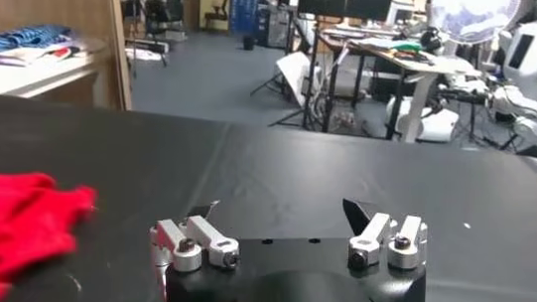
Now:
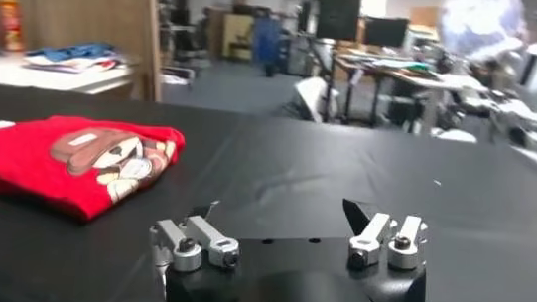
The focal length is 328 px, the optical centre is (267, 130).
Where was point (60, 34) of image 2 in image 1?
[5, 10]
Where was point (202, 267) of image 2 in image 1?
on the gripper
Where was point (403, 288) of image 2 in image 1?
on the gripper
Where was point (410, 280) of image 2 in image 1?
on the gripper
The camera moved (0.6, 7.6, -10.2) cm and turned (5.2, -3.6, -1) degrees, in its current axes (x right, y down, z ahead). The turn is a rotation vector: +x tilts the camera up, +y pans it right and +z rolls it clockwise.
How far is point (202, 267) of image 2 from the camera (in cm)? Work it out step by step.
Same point in image 1: it moves with the camera, so can't triangulate
Depth by eye: about 14.6 cm
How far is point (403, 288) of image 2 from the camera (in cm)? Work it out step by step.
Same point in image 1: it moves with the camera, so can't triangulate
Depth by eye: about 13.1 cm
